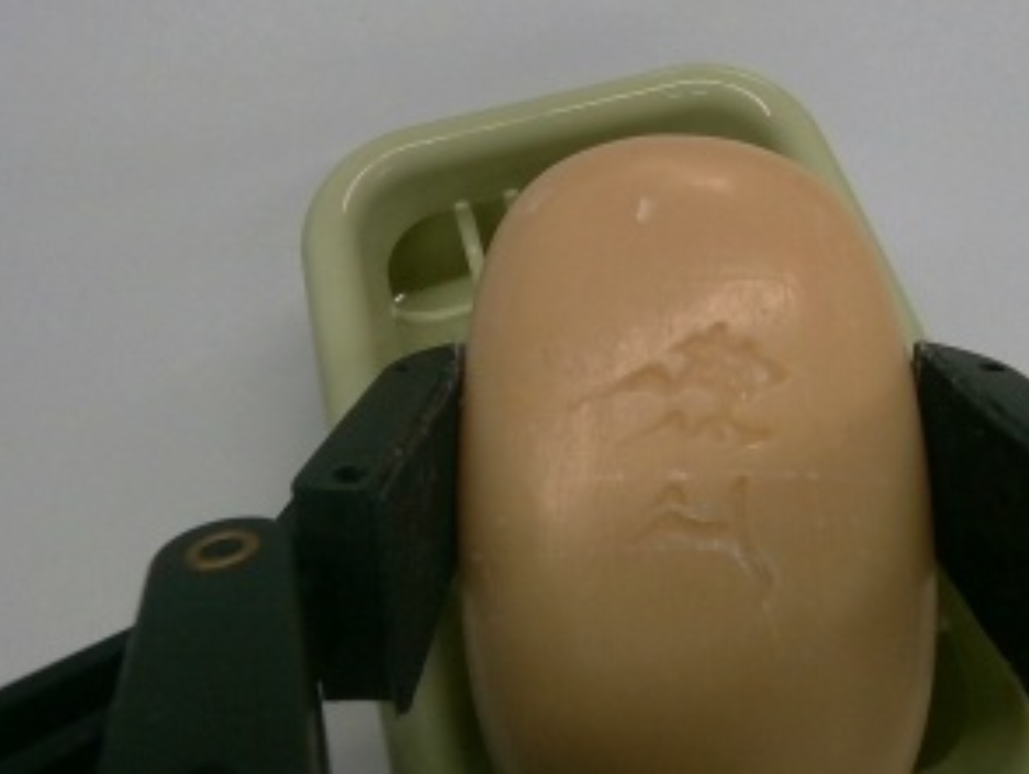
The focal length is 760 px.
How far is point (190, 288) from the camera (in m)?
0.145
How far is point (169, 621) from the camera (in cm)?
5.7
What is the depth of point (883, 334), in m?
0.089
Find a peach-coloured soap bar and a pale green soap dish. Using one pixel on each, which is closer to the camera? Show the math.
Peach-coloured soap bar: pixel (698, 555), depth ≈ 7.5 cm
Pale green soap dish: pixel (414, 194), depth ≈ 12.4 cm
Compare the depths: 7.5 < 12.4
Closer to the camera: peach-coloured soap bar
